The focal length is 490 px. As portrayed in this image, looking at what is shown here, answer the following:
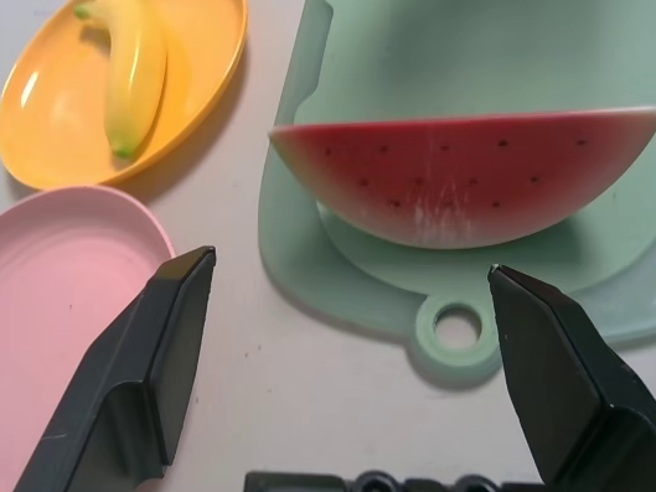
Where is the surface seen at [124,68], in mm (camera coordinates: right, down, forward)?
(-128, -112, 303)

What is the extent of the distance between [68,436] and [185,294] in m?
0.04

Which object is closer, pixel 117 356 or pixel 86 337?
pixel 117 356

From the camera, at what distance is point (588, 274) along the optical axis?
0.643 ft

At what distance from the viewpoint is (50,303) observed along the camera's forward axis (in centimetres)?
28.3

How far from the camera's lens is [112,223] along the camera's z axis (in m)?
0.28

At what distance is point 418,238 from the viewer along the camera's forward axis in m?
0.21

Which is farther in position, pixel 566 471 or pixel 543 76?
pixel 543 76

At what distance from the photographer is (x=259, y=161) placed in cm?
28.2

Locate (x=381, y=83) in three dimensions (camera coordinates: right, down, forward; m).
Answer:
(0.029, -0.091, 0.275)

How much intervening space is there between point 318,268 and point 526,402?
0.14 m

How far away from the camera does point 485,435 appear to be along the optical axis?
0.615 ft

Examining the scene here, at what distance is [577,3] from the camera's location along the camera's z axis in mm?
252

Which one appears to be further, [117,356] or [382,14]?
[382,14]

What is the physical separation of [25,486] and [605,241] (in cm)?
20.7

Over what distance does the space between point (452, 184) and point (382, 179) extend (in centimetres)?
2.6

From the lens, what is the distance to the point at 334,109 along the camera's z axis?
0.909 ft

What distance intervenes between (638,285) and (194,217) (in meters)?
0.22

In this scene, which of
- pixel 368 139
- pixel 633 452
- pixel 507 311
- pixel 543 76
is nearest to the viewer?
pixel 633 452

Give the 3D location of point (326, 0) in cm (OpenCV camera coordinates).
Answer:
(-0.1, -16.0, 31.8)

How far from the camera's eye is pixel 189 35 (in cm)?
34.4

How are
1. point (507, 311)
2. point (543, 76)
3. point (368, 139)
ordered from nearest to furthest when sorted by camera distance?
point (507, 311) → point (368, 139) → point (543, 76)

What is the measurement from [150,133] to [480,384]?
25.0cm
